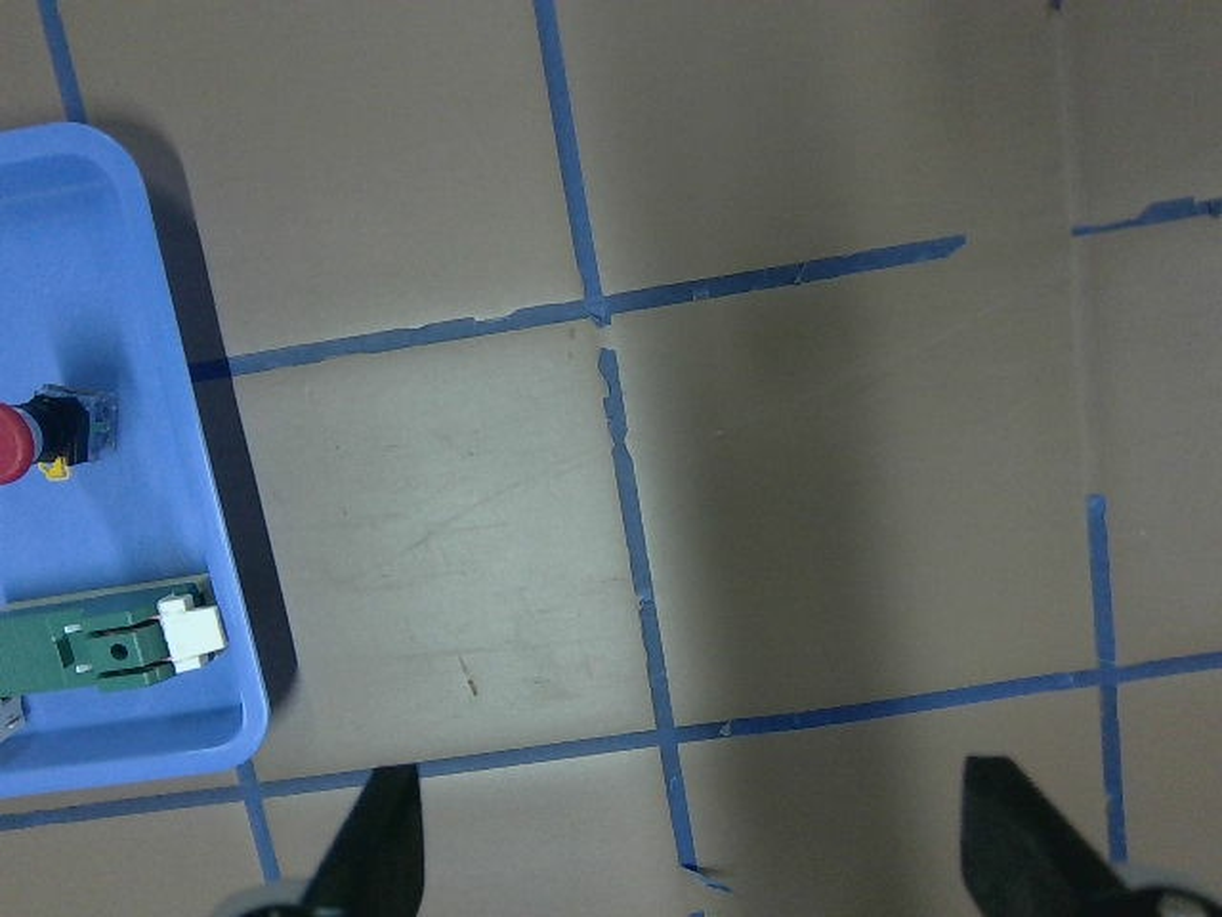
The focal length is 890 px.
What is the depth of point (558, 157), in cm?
43.5
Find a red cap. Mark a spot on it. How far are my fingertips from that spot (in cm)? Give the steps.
Where the fingertips would meet: pixel (684, 779), depth ~ 16.0 cm
Red cap: pixel (14, 430), depth ~ 39.3 cm
Ahead = object depth - fingertip depth = 39.3 - 16.0 = 23.3 cm
Right of the fingertips ~ -28.1 cm
Down from the fingertips ~ -7.1 cm
Straight-line distance = sqrt(ahead**2 + right**2 + down**2) = sqrt(23.3**2 + (-28.1)**2 + (-7.1)**2) = 37.2 cm
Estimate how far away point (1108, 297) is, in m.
0.440
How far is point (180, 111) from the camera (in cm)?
43.6
